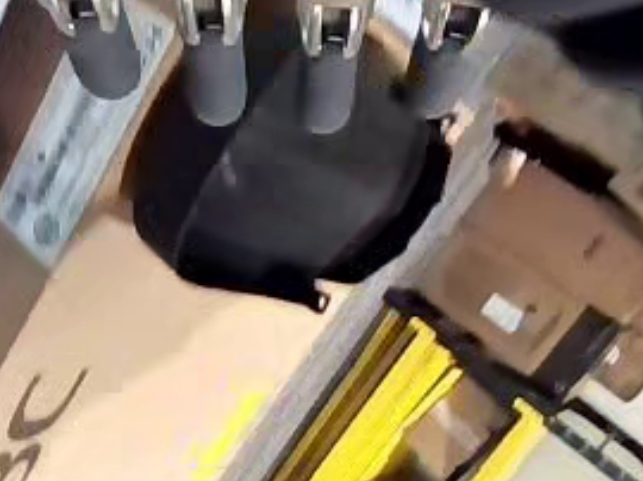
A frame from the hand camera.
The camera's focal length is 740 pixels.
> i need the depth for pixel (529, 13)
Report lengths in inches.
3.0 in
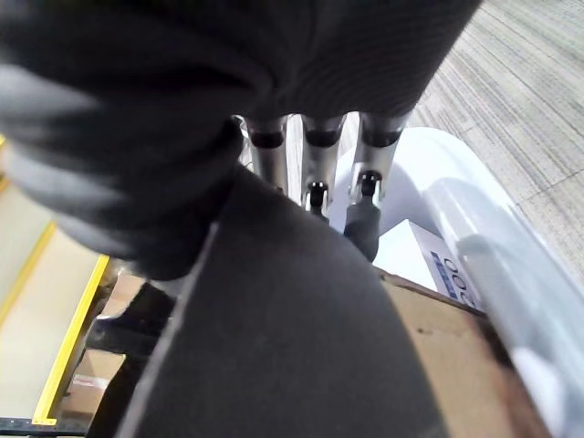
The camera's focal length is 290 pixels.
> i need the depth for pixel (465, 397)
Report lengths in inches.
3.6 in
